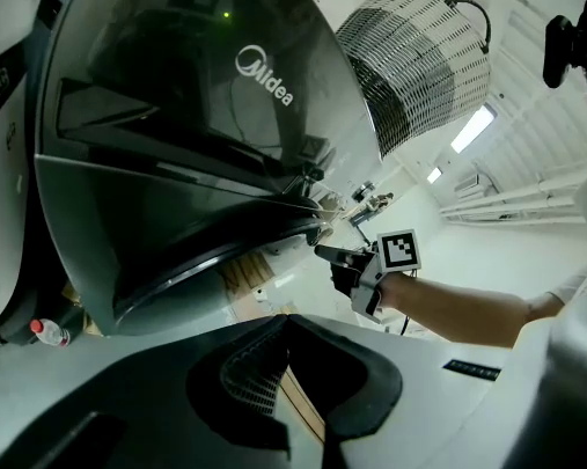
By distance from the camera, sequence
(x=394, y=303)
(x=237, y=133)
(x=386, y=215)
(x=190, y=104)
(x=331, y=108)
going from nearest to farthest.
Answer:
(x=190, y=104), (x=237, y=133), (x=331, y=108), (x=394, y=303), (x=386, y=215)

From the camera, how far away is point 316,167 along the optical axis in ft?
0.588

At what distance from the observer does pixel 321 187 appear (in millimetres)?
227

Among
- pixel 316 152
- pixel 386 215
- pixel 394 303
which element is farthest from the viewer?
pixel 386 215

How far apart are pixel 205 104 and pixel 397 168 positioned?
5.992m

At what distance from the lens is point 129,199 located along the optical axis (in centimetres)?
8.8

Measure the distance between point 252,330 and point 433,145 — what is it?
13.812 feet

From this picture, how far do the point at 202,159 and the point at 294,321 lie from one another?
11.8 centimetres

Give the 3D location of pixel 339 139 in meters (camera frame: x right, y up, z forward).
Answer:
(0.047, 0.095, 0.159)

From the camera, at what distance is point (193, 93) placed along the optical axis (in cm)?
6.5

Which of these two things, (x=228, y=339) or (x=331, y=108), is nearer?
(x=228, y=339)

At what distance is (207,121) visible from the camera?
8.2 cm

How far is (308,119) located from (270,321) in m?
0.143

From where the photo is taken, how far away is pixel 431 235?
386.4cm

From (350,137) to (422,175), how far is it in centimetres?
530.7

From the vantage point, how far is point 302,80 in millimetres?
88

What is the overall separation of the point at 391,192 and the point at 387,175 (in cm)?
58.7

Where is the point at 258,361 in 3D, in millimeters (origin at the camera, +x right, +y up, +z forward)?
(-17, -65, 77)

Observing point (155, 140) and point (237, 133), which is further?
point (237, 133)

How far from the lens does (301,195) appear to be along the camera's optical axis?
0.703ft

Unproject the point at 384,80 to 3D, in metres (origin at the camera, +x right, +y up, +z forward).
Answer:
(0.197, 0.321, 0.271)

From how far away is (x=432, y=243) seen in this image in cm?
378.5

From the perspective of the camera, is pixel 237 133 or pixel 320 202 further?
pixel 320 202
